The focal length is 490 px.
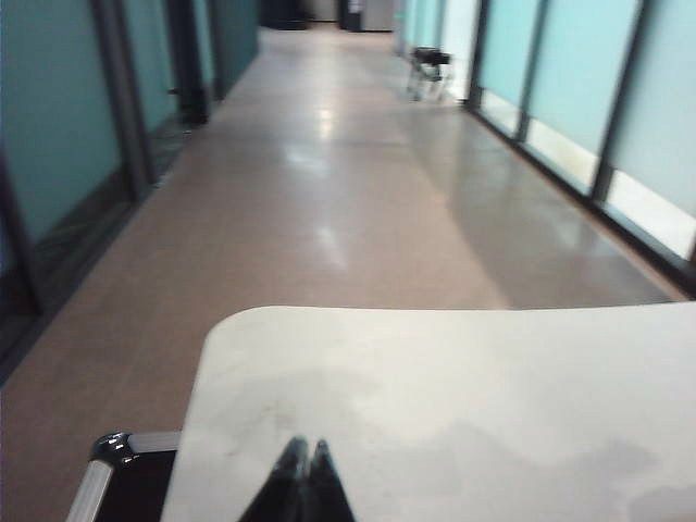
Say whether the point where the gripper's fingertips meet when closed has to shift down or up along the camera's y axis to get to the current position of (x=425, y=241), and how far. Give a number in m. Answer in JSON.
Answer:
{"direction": "up", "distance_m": 0.126}

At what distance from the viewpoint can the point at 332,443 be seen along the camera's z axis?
0.944 ft

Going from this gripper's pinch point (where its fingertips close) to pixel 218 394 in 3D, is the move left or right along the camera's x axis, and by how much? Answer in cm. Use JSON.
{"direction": "left", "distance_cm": 8.1}

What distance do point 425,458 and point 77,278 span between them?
179.1cm

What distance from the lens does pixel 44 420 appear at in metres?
1.21

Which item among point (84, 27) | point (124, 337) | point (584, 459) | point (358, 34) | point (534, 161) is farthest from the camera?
point (358, 34)

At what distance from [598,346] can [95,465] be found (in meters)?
0.54

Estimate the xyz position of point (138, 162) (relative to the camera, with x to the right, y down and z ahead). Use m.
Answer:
(-1.019, -0.466, 2.315)

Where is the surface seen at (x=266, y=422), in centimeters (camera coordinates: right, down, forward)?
(-5.5, 9.7, 30.1)

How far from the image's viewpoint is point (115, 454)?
56.5 cm

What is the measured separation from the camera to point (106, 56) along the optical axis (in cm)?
197.3

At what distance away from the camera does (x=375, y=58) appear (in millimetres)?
6102

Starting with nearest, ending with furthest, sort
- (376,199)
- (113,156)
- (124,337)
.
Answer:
(124,337) < (113,156) < (376,199)

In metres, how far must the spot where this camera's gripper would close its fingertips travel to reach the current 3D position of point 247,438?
0.21

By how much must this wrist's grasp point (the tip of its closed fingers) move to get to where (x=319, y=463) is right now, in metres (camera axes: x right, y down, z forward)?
(0.003, -0.003, -0.008)

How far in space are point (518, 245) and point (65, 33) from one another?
1.86 meters

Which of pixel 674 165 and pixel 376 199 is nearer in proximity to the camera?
pixel 674 165

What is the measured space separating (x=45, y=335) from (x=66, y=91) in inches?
32.77

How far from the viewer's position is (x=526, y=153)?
3.06 m

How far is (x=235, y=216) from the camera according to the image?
2285 millimetres

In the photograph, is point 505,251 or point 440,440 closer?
point 440,440

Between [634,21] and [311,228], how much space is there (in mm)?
1592

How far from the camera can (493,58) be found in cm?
358.2

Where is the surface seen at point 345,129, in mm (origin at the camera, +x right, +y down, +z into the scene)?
(-86, -967, 3598)

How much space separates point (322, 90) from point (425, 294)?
11.545 ft

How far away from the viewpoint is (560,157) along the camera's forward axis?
2.74m

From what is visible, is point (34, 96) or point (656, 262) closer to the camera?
point (34, 96)
